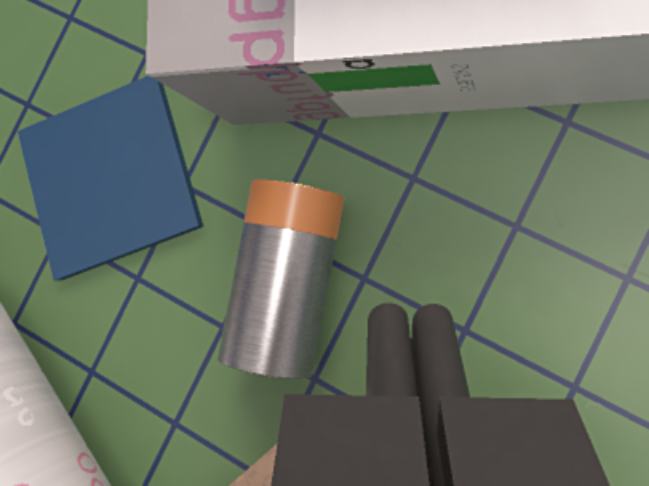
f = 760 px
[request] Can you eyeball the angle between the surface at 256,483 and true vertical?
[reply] 90 degrees.
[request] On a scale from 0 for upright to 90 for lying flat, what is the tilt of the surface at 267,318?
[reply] 78 degrees.
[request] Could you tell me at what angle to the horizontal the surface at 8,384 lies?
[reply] 71 degrees.
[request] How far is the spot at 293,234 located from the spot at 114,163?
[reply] 7.3 centimeters.
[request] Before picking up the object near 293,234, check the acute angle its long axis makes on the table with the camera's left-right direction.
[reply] 79 degrees.
